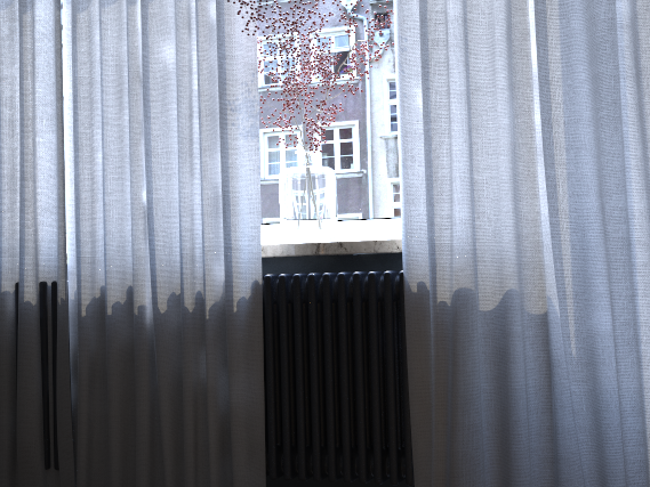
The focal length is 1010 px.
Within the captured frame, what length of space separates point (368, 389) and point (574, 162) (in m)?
0.87

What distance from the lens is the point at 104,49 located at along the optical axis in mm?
3125

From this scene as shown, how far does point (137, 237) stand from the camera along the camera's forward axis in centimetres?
307

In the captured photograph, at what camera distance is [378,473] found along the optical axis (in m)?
2.85

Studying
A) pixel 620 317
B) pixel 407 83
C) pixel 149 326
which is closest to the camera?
pixel 620 317

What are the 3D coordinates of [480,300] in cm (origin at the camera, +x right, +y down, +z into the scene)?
(41, 15, 269)

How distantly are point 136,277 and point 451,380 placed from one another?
100 centimetres

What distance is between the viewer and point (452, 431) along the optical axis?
2756 mm

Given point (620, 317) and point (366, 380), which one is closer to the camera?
point (620, 317)

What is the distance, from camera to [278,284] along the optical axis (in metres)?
3.02

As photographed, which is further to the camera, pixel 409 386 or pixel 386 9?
pixel 386 9

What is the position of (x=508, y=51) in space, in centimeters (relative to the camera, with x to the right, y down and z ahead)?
(50, -52, 270)

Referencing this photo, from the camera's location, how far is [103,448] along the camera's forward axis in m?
3.16

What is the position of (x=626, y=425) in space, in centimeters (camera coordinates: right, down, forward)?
(75, 46, 253)

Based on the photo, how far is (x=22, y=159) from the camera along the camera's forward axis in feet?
10.6

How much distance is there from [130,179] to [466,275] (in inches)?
42.0

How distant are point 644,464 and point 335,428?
863 millimetres

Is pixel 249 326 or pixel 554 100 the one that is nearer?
pixel 554 100

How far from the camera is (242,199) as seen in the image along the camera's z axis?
297cm

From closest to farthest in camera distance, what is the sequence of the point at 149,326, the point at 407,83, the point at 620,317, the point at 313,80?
the point at 620,317
the point at 407,83
the point at 149,326
the point at 313,80

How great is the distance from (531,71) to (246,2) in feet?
2.68

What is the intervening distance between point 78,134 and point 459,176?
47.4 inches

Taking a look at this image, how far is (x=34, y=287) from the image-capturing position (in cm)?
324
